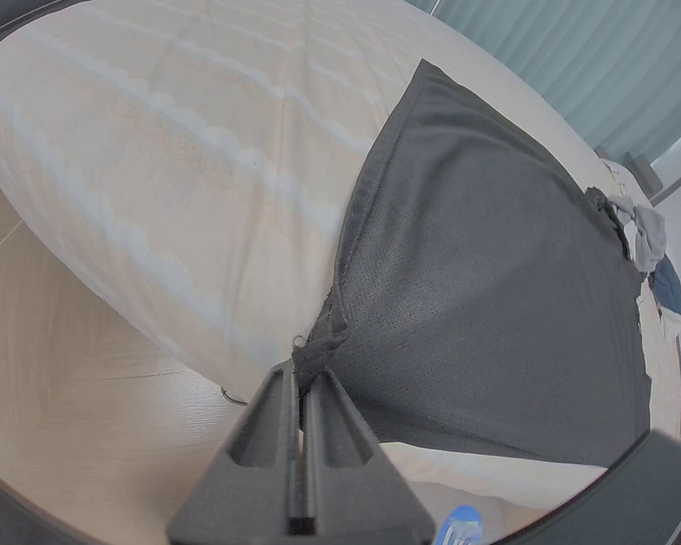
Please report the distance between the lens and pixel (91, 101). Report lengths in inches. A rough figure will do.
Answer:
4
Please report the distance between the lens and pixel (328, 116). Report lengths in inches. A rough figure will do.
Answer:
7
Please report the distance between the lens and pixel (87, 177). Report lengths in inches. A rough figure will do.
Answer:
4
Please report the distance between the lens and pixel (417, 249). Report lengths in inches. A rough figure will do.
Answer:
6
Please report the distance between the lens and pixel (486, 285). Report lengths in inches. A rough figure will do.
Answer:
6
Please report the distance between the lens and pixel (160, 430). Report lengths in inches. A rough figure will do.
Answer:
15
